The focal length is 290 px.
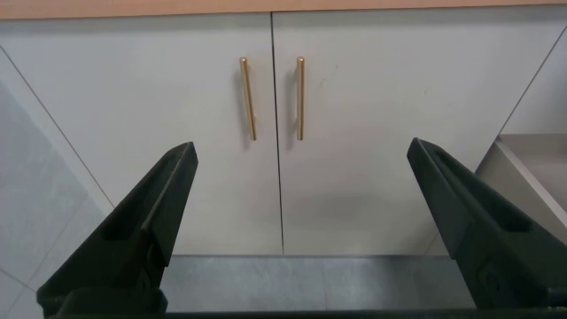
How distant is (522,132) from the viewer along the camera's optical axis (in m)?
0.469

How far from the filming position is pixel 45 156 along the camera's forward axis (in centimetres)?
51.3

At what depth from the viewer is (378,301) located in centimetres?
75.7

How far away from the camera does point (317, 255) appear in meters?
0.834

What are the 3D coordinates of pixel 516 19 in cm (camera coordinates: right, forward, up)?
(28.0, 34.6, 17.1)

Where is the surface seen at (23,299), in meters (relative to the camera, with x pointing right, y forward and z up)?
(-0.425, 0.471, -0.225)

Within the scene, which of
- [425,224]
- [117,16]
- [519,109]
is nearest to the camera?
[117,16]

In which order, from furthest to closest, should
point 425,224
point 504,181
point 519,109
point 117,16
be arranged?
1. point 425,224
2. point 504,181
3. point 519,109
4. point 117,16

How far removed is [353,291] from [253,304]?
0.879 ft

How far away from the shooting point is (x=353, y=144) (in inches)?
18.79

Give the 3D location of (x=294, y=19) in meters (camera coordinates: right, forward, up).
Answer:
(0.013, 0.342, 0.168)

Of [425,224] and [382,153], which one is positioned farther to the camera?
[425,224]

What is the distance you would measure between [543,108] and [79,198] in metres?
0.842

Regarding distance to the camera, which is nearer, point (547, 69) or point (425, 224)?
point (547, 69)

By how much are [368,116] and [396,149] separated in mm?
90

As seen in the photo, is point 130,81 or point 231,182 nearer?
point 130,81

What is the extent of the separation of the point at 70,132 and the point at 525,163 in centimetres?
79.6

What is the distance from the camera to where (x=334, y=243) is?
27.94 inches

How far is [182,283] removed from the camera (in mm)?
792

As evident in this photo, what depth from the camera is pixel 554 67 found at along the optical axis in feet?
1.284

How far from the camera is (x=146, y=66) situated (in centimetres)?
38.5

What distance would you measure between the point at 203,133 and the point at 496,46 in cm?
42.4

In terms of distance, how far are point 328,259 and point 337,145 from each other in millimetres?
465
